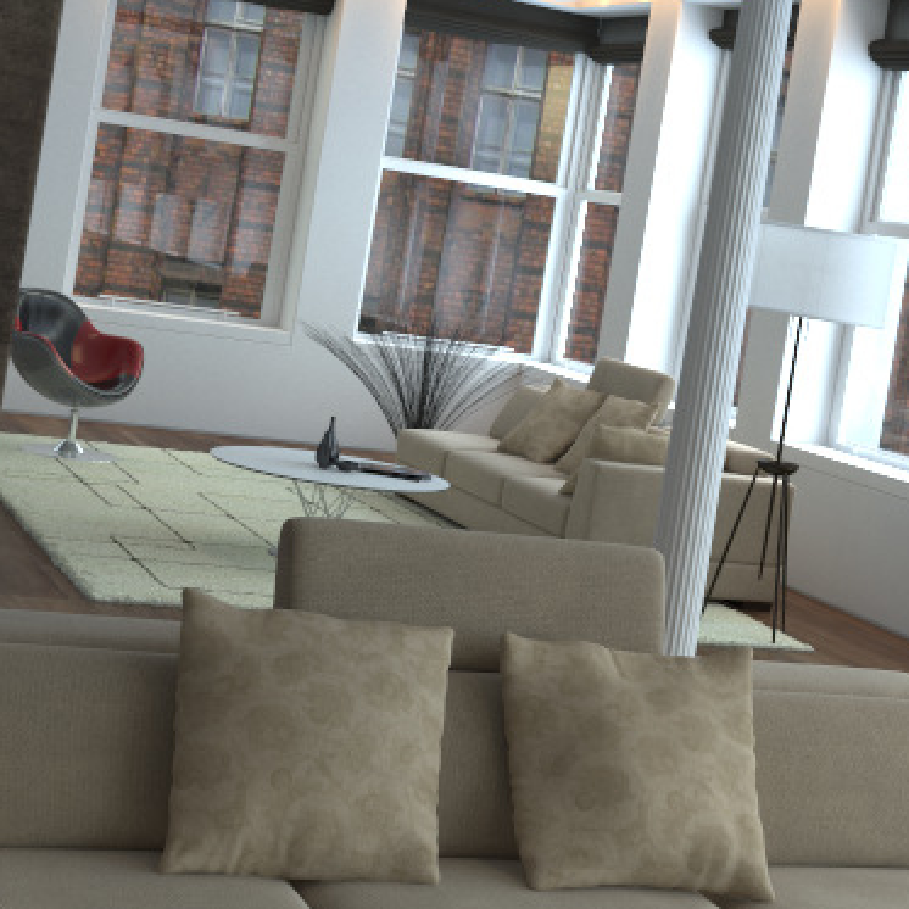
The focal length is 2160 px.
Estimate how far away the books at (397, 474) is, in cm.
928.8
